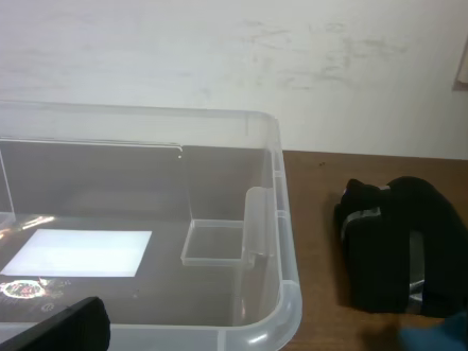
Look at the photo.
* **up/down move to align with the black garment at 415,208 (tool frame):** Down: 10cm.
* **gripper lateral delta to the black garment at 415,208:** Right: 15cm.
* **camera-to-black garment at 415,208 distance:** 37cm.
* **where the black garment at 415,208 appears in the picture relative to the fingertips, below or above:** Above.
